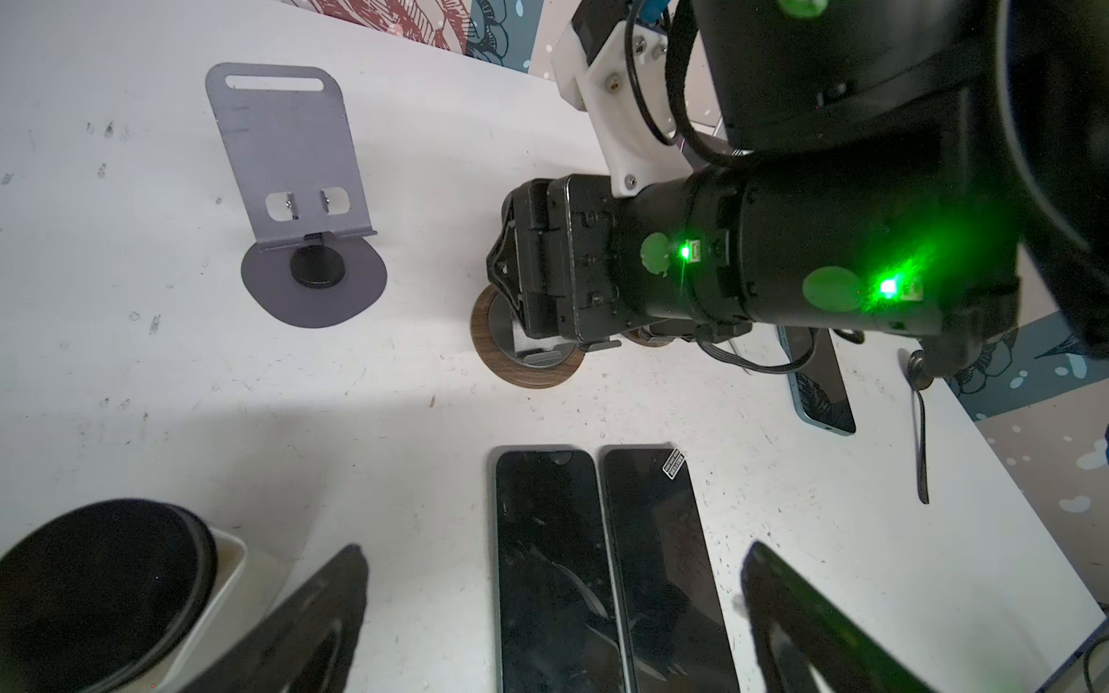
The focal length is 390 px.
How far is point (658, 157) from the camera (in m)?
0.170
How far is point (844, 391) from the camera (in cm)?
41.8
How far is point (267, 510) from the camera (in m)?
0.200
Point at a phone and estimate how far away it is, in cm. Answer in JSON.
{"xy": [560, 639], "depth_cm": 21.6}
